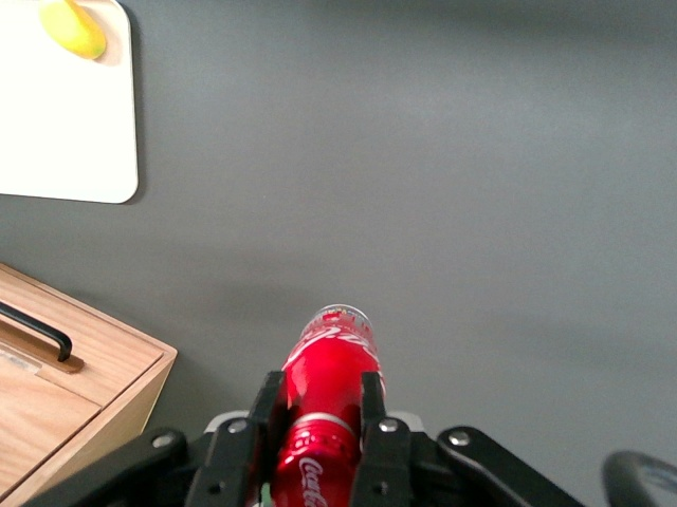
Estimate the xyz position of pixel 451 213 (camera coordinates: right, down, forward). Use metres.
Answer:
(0.149, -0.055, 0.563)

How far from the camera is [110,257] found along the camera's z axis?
1.997 ft

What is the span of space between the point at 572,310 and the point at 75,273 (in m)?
0.745

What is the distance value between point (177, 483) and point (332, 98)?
0.520 meters

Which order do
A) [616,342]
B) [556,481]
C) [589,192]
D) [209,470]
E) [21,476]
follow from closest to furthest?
[209,470], [21,476], [589,192], [616,342], [556,481]

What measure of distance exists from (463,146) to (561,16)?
0.190m

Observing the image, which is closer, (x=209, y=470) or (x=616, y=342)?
(x=209, y=470)

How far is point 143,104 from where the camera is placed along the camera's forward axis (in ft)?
1.811

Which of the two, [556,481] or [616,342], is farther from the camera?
[556,481]

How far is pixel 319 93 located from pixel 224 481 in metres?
0.521

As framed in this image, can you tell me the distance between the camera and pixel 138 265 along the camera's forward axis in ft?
2.000

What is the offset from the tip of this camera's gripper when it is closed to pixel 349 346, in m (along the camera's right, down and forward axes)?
(0.012, -0.013, 0.022)

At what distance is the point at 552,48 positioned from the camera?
0.505 meters

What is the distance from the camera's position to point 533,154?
1.764 feet

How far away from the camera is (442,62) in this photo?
0.517 meters

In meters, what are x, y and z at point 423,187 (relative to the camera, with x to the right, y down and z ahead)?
(0.109, -0.091, 0.557)

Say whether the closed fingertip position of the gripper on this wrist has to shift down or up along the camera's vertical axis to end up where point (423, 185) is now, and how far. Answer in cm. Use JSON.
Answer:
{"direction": "up", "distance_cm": 14.7}

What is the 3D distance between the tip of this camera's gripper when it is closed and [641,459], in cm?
23.3

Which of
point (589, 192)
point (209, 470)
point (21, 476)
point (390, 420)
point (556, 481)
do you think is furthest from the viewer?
point (556, 481)

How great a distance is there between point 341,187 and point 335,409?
45.4 cm

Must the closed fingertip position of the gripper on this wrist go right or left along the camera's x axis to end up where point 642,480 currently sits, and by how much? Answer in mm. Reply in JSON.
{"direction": "right", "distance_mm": 173}

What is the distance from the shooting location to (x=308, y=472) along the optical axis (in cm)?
11.2

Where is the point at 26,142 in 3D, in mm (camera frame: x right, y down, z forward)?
(-449, -159, 573)

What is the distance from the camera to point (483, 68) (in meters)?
0.516

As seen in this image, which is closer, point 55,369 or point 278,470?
point 278,470

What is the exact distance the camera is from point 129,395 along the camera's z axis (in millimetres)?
528

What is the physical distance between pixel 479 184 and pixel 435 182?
6.0 centimetres
